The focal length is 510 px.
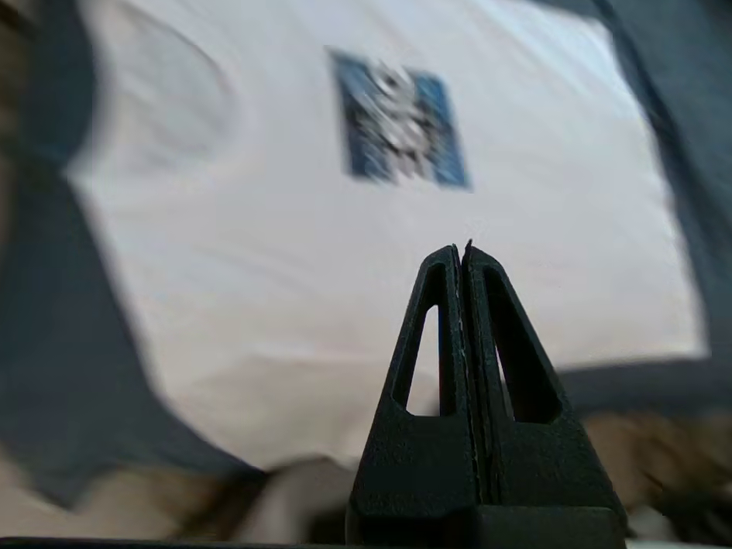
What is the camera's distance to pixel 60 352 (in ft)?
1.238

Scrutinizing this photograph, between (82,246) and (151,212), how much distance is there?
0.179 ft

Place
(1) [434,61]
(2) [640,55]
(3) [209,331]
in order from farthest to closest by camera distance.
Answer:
(2) [640,55]
(1) [434,61]
(3) [209,331]

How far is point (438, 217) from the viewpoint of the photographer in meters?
0.494

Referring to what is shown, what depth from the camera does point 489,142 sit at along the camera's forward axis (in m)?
0.564

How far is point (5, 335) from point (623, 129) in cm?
74.5

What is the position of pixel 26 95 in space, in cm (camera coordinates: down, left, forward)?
(-14.5, 27.3, 43.5)

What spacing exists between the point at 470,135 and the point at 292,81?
7.98 inches

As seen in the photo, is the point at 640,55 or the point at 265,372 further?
the point at 640,55

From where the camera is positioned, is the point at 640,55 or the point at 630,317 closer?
the point at 630,317

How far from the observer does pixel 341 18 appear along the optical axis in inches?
20.54

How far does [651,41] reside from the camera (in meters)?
0.842

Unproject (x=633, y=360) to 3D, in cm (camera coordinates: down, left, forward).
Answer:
(10.4, -32.2, 57.5)

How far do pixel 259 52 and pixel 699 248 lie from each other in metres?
0.636

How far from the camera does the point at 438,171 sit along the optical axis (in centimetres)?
51.6

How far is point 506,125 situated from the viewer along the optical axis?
586 millimetres

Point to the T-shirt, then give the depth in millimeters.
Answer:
[352,251], 445 millimeters

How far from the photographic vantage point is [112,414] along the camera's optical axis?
393mm
